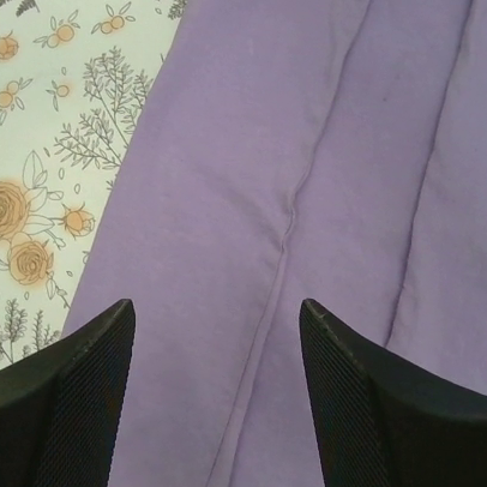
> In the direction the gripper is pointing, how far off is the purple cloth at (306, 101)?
Roughly 16.5cm.
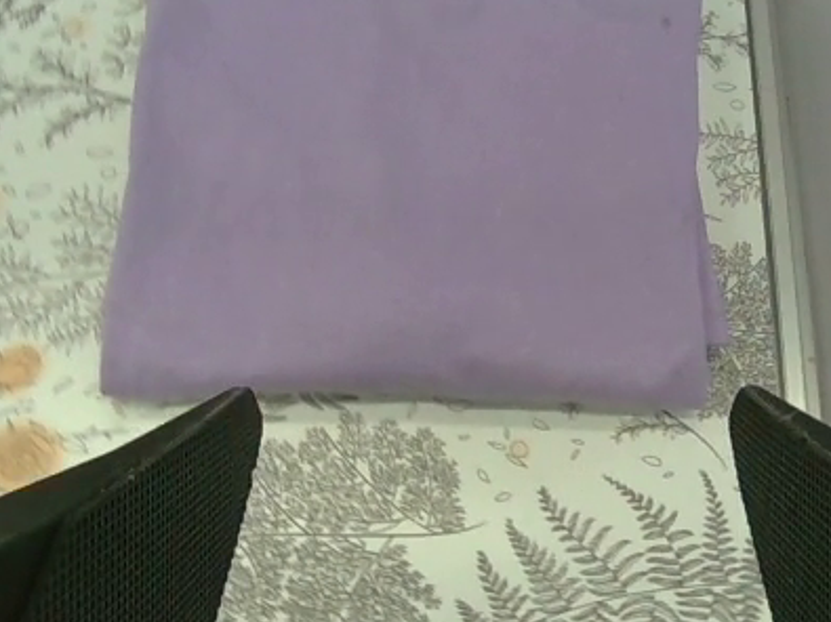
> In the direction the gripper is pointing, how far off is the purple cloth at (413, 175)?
Roughly 21.5cm.
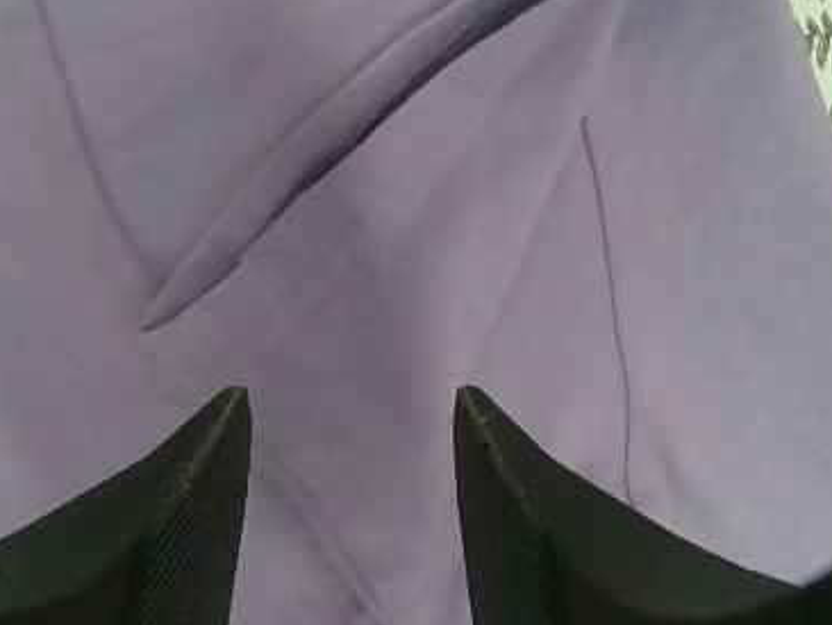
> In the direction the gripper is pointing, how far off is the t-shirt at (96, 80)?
Roughly 7.0cm.
